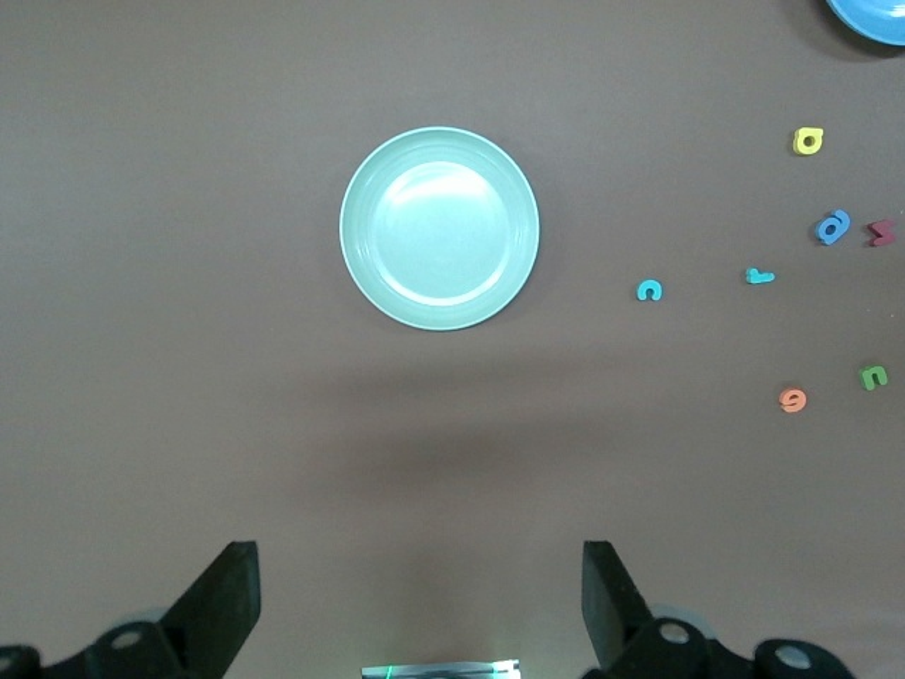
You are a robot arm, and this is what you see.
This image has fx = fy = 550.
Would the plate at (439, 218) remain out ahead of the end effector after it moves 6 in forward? yes
